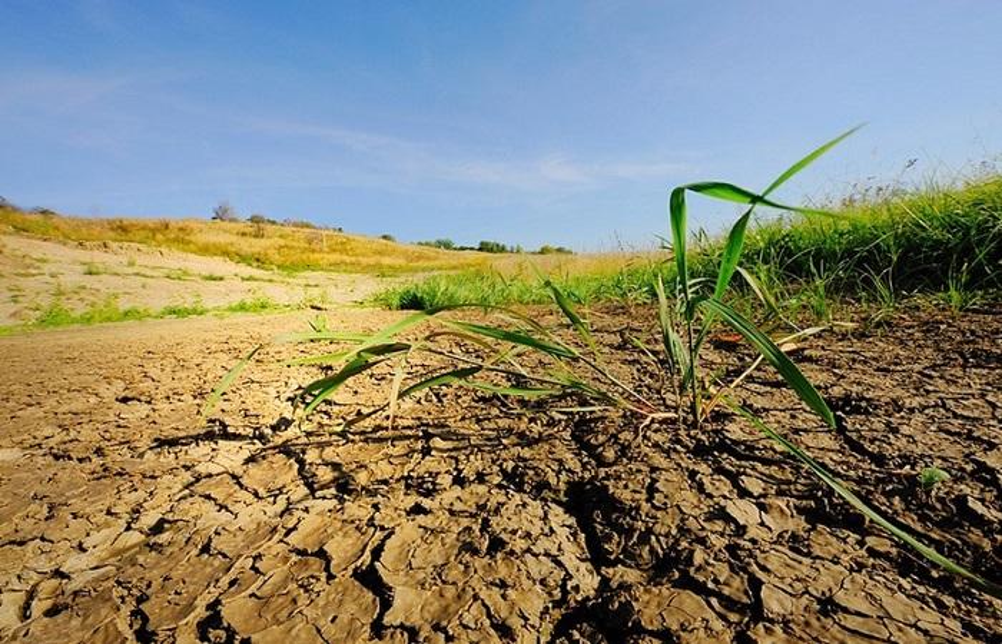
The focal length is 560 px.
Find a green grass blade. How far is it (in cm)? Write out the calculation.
Pixel: (745, 196)
Opposite edges: (676, 188), (835, 215)
Apparent size = sqrt((835 - 676)**2 + (215 - 188)**2) = 161 px
True size ~ 11.0 cm
Distance from the camera = focal length * true size / apparent size = 560 * 11.0 / 161 = 38.3 cm
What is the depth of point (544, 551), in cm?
39.2
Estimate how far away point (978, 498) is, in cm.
38.7
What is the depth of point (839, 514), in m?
0.390
